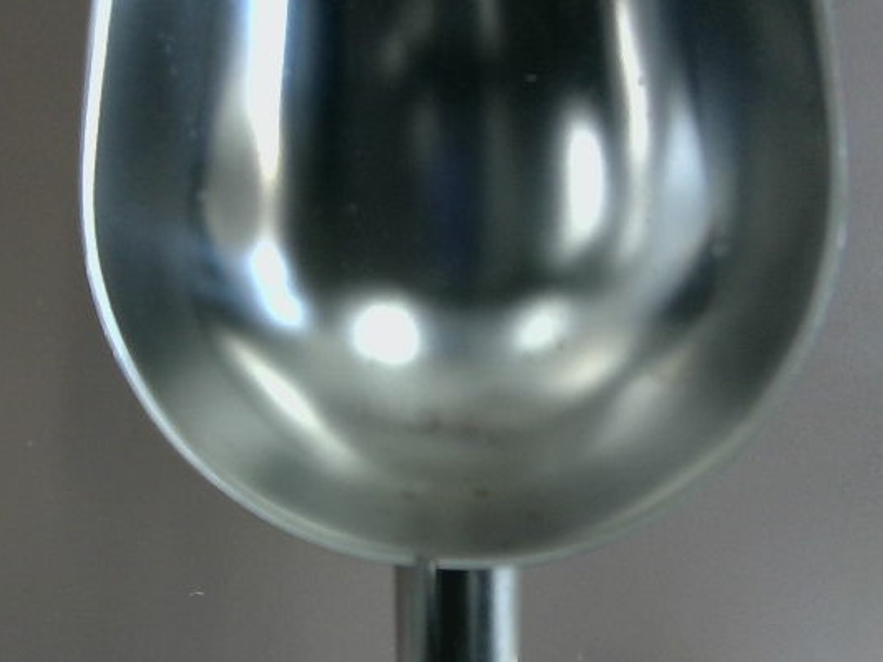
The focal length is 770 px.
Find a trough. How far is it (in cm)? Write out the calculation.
Position in the image: (462, 234)
Edge pixels: (105, 331), (810, 331)
Apparent size = 810 - 105 = 705 px
Physical size ≈ 10.5 cm
Distance from the camera = focal length × physical size / apparent size = 770 × 10.5 / 705 = 11.5 cm
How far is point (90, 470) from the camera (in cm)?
32.0
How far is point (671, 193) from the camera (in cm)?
11.0
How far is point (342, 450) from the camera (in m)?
0.103
